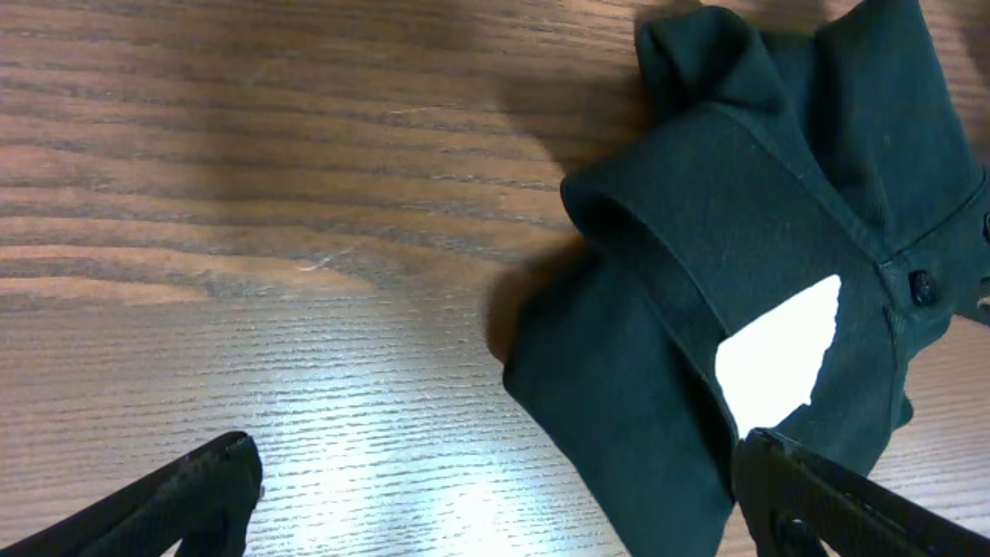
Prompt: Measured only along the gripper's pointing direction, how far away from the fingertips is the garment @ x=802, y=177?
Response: Approx. 0.089 m

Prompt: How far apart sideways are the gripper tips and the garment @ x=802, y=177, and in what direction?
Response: Right: 0.098 m

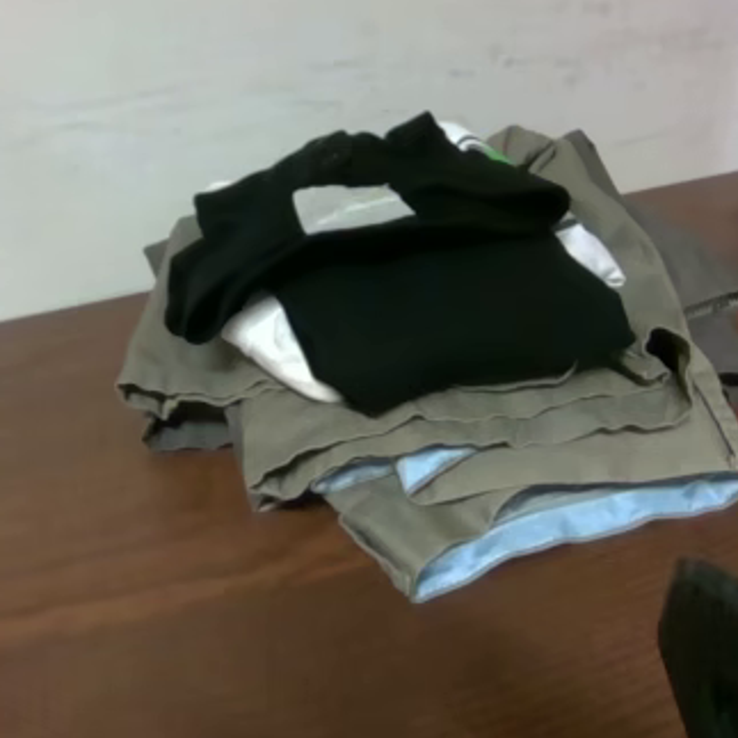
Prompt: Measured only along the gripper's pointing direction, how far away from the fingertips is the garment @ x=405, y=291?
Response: Approx. 0.255 m

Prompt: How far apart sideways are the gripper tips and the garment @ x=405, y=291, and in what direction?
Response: Right: 0.052 m

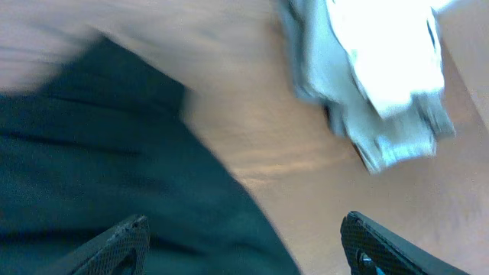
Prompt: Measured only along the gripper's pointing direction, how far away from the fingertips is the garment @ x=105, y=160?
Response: Approx. 0.174 m

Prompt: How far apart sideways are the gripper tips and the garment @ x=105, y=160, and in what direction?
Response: Left: 0.163 m

